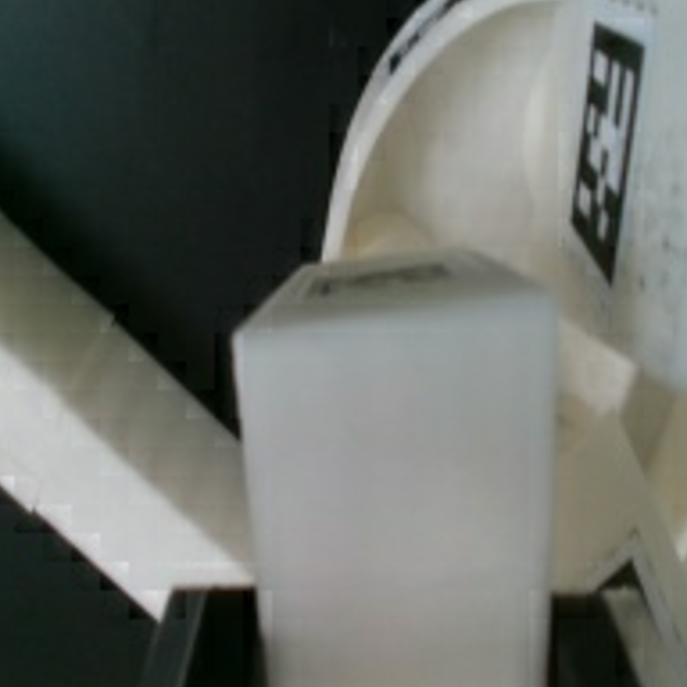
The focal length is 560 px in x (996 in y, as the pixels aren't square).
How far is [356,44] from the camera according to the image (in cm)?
15.0

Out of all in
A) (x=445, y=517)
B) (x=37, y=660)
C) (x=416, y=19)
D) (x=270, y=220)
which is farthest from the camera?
(x=37, y=660)

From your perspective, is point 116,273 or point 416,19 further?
point 116,273

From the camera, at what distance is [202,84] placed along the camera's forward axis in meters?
0.15

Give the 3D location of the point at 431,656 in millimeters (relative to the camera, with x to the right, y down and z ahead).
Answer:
(11, 22, 72)

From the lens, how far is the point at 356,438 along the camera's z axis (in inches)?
2.65

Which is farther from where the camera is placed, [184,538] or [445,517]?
[184,538]

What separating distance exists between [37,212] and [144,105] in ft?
0.12

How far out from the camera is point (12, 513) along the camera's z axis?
188 millimetres

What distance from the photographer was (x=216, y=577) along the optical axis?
15.5 centimetres

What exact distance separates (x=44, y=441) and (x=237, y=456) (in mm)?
52

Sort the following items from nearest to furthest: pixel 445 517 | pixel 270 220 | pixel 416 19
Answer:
pixel 445 517, pixel 416 19, pixel 270 220

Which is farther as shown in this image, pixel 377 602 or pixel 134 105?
pixel 134 105

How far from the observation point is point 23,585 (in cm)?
19.4

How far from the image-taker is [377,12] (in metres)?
0.15

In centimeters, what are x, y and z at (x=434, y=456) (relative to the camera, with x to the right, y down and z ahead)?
(1.1, 0.8, 6.7)

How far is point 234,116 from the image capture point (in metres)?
0.16

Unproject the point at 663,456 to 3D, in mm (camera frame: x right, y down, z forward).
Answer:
(90, 18, 157)

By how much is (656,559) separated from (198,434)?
0.394 feet

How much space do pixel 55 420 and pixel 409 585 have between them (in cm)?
11.0

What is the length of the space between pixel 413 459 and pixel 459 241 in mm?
91

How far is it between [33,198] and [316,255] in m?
0.08

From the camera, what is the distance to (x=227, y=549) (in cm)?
15.4
